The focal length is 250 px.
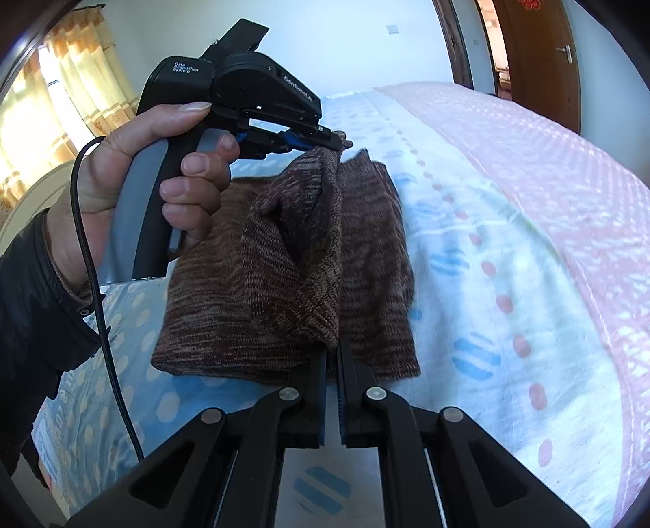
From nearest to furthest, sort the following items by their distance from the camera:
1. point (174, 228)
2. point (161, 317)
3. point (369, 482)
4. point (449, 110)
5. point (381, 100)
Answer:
point (369, 482)
point (174, 228)
point (161, 317)
point (449, 110)
point (381, 100)

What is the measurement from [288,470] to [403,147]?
378 mm

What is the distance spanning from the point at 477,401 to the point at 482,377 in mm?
13

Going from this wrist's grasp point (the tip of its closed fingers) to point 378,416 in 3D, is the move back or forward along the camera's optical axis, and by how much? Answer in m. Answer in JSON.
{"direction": "back", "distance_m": 0.060}

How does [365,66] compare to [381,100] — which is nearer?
[381,100]

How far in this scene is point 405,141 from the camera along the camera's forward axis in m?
0.323

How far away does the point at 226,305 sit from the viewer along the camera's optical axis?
0.501 ft

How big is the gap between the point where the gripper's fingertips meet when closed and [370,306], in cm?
3.3

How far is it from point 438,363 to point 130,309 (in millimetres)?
382

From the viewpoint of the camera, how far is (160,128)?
0.302 ft

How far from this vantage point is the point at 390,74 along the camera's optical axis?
4.543 feet

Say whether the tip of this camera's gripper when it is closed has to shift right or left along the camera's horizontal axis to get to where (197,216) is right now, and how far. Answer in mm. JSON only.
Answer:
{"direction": "left", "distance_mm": 66}

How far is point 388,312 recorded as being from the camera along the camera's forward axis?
13.3 centimetres

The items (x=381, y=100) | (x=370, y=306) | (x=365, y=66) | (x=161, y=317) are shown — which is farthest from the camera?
(x=365, y=66)

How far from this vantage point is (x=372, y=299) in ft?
0.462

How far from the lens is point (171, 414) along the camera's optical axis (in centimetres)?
13.9

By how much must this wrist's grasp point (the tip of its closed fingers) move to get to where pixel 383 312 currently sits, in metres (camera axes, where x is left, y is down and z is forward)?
(-0.030, -0.018, 0.005)

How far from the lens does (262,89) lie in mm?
112

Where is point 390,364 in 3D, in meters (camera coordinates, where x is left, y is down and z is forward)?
(-0.032, 0.044, 0.120)

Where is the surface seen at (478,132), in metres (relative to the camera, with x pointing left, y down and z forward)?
(-0.245, -0.239, 0.297)

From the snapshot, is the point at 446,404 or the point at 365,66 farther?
the point at 365,66

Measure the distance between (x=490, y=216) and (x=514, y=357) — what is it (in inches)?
5.00

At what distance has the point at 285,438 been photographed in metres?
0.064

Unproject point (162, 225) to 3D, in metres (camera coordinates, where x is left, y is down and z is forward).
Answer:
(0.080, -0.026, 0.100)

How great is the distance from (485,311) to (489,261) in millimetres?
43

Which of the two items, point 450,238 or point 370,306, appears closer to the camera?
point 370,306

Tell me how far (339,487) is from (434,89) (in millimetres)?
1014
